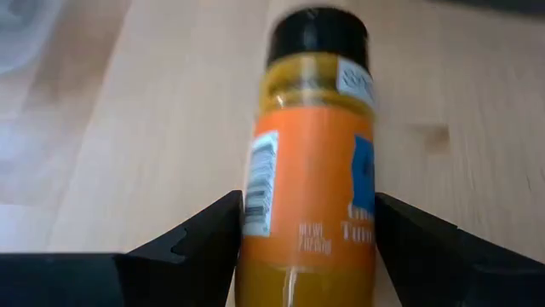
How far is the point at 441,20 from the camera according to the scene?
152 mm

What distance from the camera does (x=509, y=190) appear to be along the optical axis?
119 mm

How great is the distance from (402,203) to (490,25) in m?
0.126

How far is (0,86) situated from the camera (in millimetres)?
174

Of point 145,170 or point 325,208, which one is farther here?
point 145,170

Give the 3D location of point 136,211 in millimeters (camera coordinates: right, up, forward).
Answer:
(-69, -28, 137)

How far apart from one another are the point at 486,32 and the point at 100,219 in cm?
22.4

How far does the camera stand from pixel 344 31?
0.103m

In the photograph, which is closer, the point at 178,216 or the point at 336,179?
the point at 336,179

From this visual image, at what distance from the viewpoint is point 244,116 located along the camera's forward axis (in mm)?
147

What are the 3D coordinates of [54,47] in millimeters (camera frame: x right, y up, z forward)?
(-146, 72, 180)

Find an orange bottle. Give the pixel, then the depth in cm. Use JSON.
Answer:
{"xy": [311, 188], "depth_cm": 8.4}

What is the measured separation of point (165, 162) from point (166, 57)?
0.222 feet

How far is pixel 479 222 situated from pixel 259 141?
10.1cm

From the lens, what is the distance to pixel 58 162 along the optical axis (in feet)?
0.496

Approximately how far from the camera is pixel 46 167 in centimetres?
15.1

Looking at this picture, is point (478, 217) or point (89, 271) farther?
point (478, 217)

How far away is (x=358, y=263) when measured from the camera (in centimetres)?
8.1
